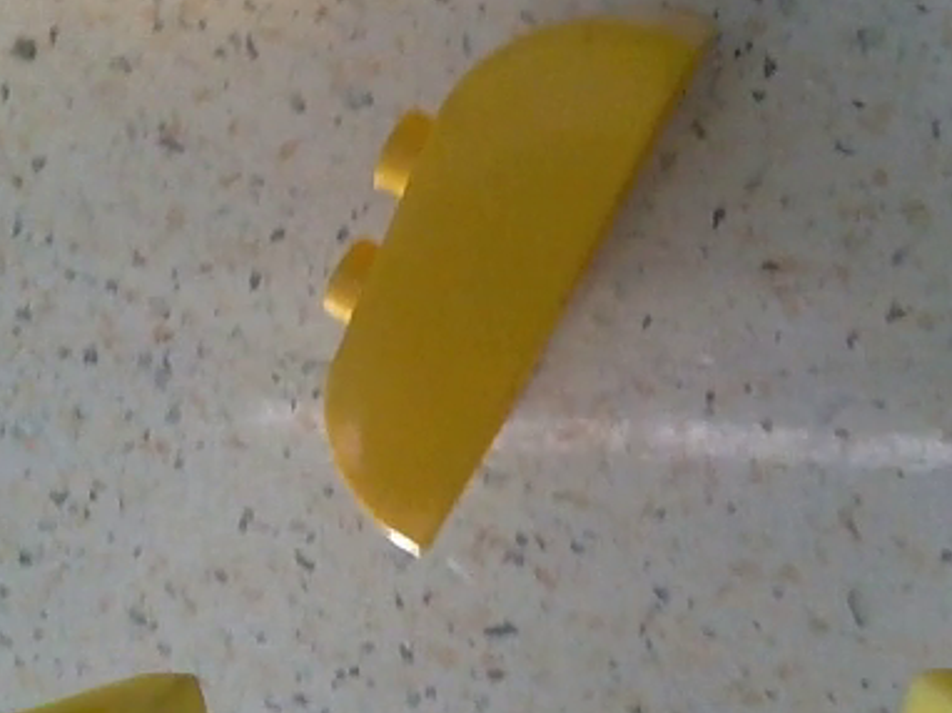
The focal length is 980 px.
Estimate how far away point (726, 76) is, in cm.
11.6
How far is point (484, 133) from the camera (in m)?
0.094
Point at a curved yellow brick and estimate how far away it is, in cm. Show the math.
Location: (497, 263)
Opposite edges: (342, 475), (589, 19)
Apparent span = sqrt((589 - 342)**2 + (475 - 19)**2) = 519 px
Actual span ~ 5.7 cm
Depth = focal length * actual span / apparent span = 980 * 5.7 / 519 = 10.8 cm
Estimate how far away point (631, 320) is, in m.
0.130
